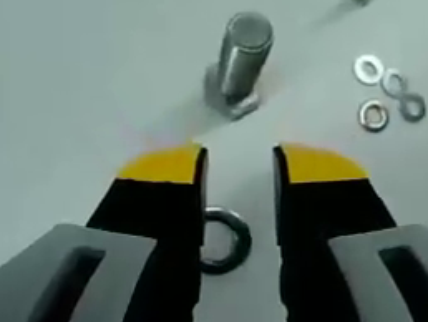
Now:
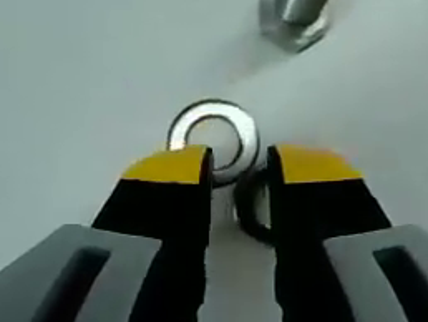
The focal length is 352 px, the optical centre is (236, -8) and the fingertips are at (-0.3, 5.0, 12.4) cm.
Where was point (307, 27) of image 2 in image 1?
[241, 100]
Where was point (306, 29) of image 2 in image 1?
[239, 102]
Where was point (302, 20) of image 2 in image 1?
[237, 95]
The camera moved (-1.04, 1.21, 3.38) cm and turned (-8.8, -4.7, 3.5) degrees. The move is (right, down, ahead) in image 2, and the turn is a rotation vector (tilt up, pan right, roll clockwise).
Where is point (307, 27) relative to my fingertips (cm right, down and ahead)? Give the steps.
Same point in image 1: (241, 100)
Lens distortion: small
With the camera's turn undone = (241, 100) rotated by (8.8, 4.7, -3.5) degrees = (274, 42)
Shift in x = 274 - 307 = -33 px
Pixels from centre = 274 - 236 = 38 px
Depth = (focal length * move right - pixels from centre * move ahead) / shift = (352 * (-1.04) - 38 * 3.38) / (-33) = (-366.08 - 128.44) / (-33) = -494.52 / (-33) = 15.0 cm
Right of the camera = (x - centre x) * depth / focal length = (307 - 236) * 15.0 / 352 = 3.0 cm
Down from the camera = (y - centre y) * depth / focal length = (27 - (-8)) * 15.0 / 352 = 1.5 cm
From the fingertips = (right, down, depth) - fingertips = (3.0, 1.5, 15.0) - (-0.3, 5.0, 12.4) = (3.3, -3.5, 2.6) cm
Between the fingers? no
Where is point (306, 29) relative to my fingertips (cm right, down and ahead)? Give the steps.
Same point in image 1: (239, 102)
Lens distortion: small
With the camera's turn undone = (239, 102) rotated by (8.8, 4.7, -3.5) degrees = (272, 44)
Shift in x = 272 - 306 = -34 px
Pixels from centre = 272 - 236 = 36 px
Depth = (focal length * move right - pixels from centre * move ahead) / shift = (352 * (-1.04) - 36 * 3.38) / (-34) = (-366.08 - 121.68) / (-34) = -487.76 / (-34) = 14.3 cm
Right of the camera = (x - centre x) * depth / focal length = (306 - 236) * 14.3 / 352 = 2.8 cm
Down from the camera = (y - centre y) * depth / focal length = (29 - (-8)) * 14.3 / 352 = 1.5 cm
From the fingertips = (right, down, depth) - fingertips = (2.8, 1.5, 14.3) - (-0.3, 5.0, 12.4) = (3.1, -3.5, 1.9) cm
Between the fingers? no
